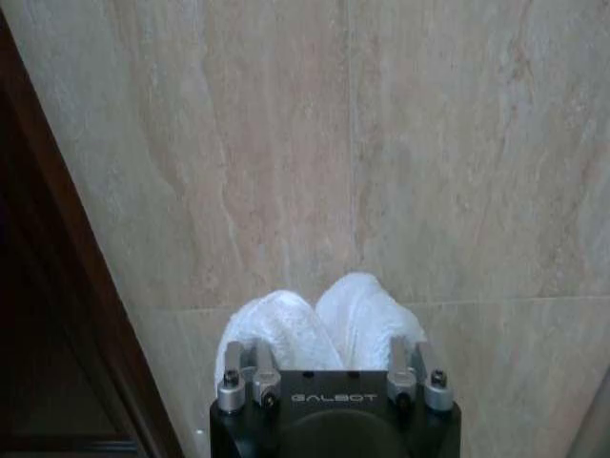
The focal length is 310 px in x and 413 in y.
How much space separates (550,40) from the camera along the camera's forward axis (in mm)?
218

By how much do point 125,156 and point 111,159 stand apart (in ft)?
0.04

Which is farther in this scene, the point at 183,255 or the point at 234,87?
the point at 183,255

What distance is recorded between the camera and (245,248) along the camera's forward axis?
0.999 feet

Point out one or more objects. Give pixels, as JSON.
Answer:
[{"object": "towel", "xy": [315, 325]}]

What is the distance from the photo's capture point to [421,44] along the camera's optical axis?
0.746 feet

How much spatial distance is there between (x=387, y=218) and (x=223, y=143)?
153 millimetres

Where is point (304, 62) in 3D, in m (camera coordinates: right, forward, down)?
(-0.003, 0.237, -0.098)

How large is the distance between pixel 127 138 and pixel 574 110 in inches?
14.29

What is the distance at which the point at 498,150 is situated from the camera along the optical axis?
25.1 cm

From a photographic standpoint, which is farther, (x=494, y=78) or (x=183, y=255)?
(x=183, y=255)

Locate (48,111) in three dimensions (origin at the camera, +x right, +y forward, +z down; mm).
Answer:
(-226, 268, -79)

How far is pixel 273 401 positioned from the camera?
13.0 centimetres

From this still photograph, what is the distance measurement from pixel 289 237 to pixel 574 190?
0.24 metres

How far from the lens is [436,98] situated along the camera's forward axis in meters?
0.24

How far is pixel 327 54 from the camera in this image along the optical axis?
0.23 m

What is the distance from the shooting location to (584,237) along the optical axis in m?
0.27
